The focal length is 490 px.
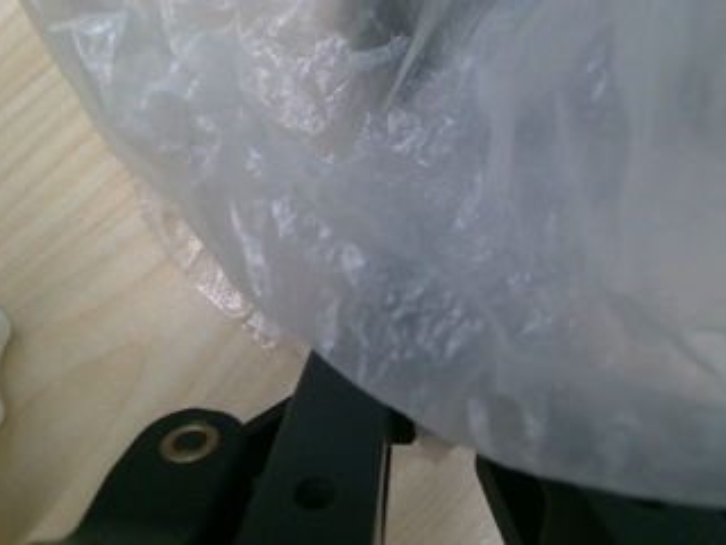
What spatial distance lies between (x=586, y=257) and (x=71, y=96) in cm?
14.4

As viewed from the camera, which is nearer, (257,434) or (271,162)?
(257,434)

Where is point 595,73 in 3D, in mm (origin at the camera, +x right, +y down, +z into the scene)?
(58, -49, 119)

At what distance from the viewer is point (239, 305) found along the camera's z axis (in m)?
0.128

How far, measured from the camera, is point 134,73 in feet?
0.407

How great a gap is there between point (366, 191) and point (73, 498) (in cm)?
10.0

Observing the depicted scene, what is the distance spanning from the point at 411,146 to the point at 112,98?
75 millimetres

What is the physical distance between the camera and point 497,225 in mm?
102

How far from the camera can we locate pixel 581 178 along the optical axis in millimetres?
110

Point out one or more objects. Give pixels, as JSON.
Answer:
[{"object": "film", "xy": [532, 228]}]

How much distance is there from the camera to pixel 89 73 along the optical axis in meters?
0.128

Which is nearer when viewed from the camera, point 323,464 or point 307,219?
point 323,464

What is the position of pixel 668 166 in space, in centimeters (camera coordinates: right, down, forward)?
(7.3, -2.5, 11.4)

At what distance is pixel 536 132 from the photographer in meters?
0.113

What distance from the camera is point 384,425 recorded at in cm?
6.0

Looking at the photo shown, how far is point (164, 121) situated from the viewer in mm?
119

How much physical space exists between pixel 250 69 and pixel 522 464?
10.7cm

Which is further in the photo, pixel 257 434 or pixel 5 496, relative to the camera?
pixel 5 496
